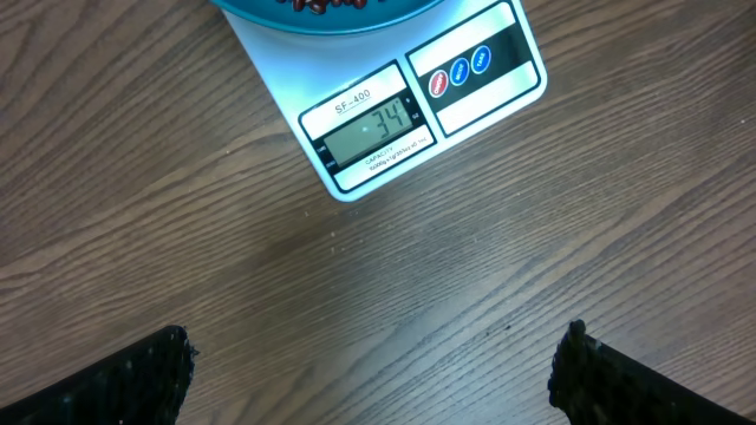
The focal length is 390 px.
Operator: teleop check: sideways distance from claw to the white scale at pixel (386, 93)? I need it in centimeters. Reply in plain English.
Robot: 0.5 cm to the right, more or less.
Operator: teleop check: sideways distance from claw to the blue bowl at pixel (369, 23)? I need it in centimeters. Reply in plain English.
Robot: 0.3 cm to the left, more or less.
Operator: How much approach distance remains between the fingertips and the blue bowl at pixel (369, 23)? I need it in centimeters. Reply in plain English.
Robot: About 9.3 cm.
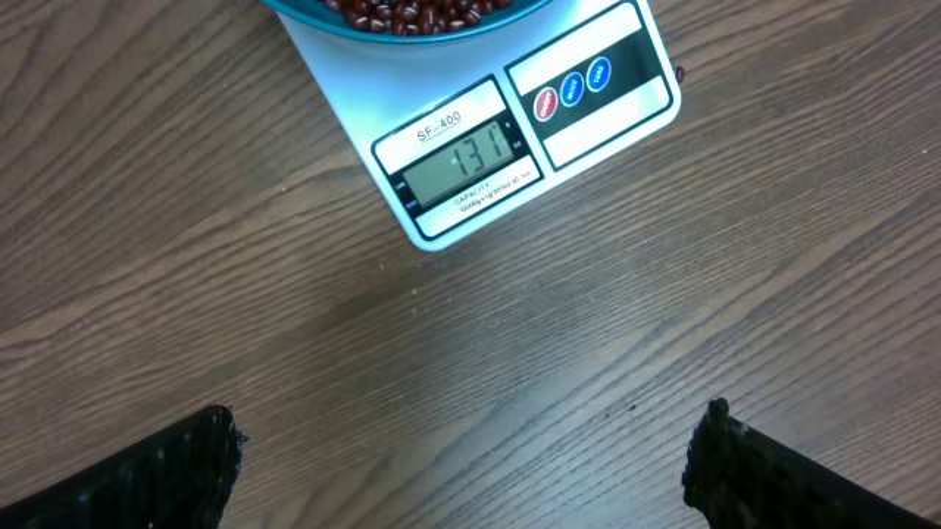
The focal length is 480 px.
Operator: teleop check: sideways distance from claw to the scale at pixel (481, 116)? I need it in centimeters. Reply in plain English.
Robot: 0.4 cm to the right, more or less.
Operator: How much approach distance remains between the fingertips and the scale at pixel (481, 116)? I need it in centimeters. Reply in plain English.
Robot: About 16.7 cm.
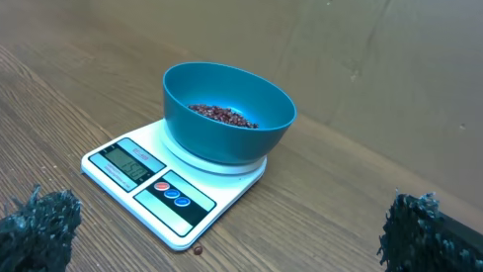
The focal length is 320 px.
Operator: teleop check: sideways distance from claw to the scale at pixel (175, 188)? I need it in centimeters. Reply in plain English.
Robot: 6.5 cm to the left, more or less.
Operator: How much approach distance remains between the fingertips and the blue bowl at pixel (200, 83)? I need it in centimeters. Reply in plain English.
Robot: About 35.1 cm.
